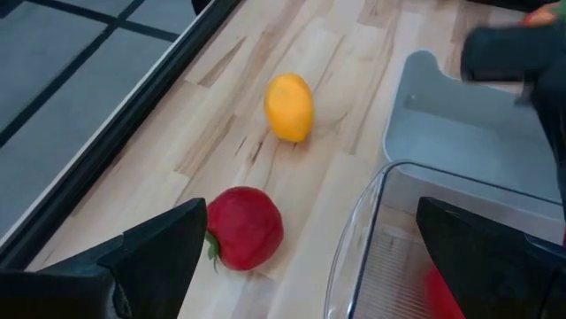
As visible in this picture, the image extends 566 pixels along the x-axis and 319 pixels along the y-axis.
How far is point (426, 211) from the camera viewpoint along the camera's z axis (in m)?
0.101

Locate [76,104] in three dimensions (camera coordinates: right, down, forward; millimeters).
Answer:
(-1104, -308, 1494)

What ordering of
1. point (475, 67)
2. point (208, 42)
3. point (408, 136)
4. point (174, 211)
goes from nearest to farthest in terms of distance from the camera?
1. point (174, 211)
2. point (475, 67)
3. point (408, 136)
4. point (208, 42)

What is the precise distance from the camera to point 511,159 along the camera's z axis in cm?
29.9

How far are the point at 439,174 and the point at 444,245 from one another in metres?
0.127

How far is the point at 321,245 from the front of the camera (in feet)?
0.885

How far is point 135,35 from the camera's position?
173.8 centimetres

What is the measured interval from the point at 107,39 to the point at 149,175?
186.2cm

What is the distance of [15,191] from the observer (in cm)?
126.8

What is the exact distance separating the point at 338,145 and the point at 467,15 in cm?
30.2

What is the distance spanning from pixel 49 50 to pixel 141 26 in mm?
549

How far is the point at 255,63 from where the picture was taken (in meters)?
0.385

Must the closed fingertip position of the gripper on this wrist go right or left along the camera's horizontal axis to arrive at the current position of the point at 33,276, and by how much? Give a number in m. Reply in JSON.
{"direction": "left", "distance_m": 0.048}

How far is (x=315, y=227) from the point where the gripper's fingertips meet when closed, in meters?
0.175

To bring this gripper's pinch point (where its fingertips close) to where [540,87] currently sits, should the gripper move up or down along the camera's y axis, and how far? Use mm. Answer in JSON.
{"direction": "up", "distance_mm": 51}

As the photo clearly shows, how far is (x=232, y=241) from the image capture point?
0.217 metres

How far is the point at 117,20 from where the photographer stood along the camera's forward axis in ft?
5.943

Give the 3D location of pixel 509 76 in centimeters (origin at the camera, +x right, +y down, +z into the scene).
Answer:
(9.6, -3.7, 12.1)

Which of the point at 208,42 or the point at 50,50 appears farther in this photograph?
the point at 50,50

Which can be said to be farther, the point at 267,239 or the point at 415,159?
the point at 415,159

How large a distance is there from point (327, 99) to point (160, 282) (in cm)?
30.8

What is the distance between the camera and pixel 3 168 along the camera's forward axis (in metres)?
1.326

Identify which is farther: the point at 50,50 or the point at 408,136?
the point at 50,50

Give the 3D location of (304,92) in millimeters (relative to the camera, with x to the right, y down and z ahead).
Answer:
(19, -71, 293)

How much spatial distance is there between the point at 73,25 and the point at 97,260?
2350 millimetres

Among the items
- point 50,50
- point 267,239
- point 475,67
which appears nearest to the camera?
point 475,67

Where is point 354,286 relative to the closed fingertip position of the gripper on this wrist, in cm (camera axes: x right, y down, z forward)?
(2.8, 5.1, 5.1)
